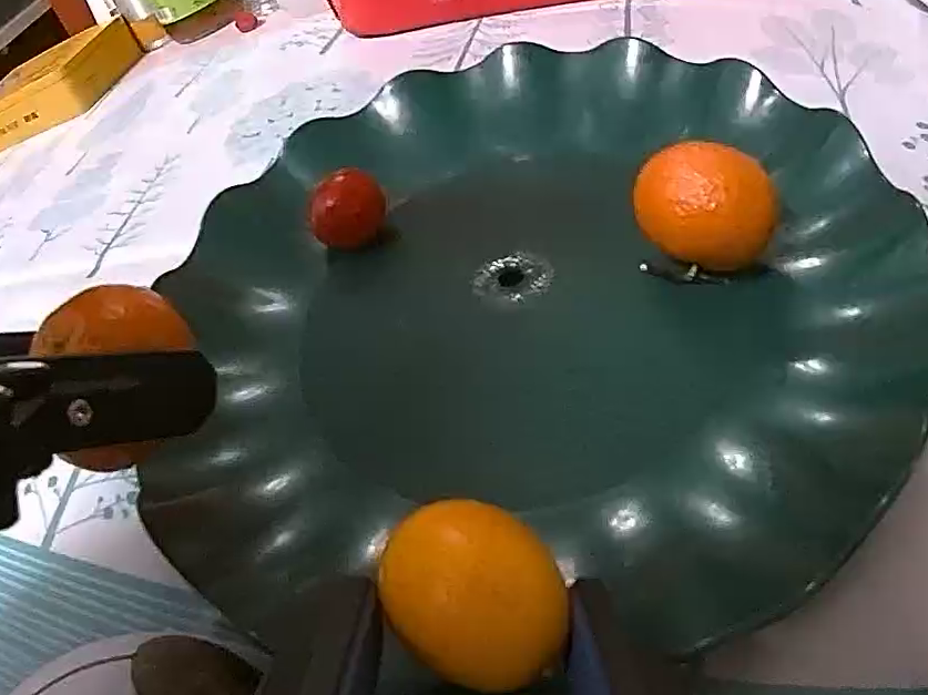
The small red tomato at 347,207, when compared with the mandarin in the photo, sits on the left.
Moving the smaller yellow-orange citrus over to the mandarin requires a horizontal shift in the frame to the right.
Pushing the smaller yellow-orange citrus to the small red tomato at 347,207 moves it, in depth from the camera, farther
Pushing the smaller yellow-orange citrus to the mandarin moves it, in depth from the camera, farther
Considering only the image's vertical axis, the way the smaller yellow-orange citrus lies from the mandarin is down.
